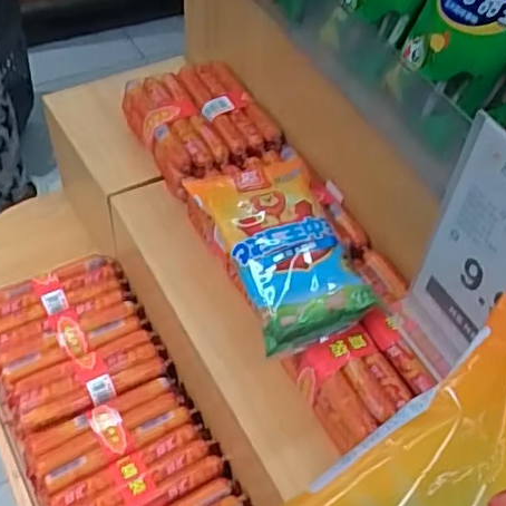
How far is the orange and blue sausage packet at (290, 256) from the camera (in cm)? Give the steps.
Endpoints: (237, 172), (326, 335)
Physical span ≈ 17.4 cm
Span in pixels = √((326 - 237)² + (335 - 172)²) = 186 px
Focal length ≈ 690 px
Depth = focal length × physical span / span in pixels = 690 × 17.4 / 186 = 64.5 cm
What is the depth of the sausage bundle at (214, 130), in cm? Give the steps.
Endpoints: (143, 145), (251, 95)
Physical span ≈ 14.0 cm
Span in pixels = √((251 - 143)² + (145 - 95)²) = 119 px
Depth = focal length × physical span / span in pixels = 690 × 14.0 / 119 = 81.2 cm
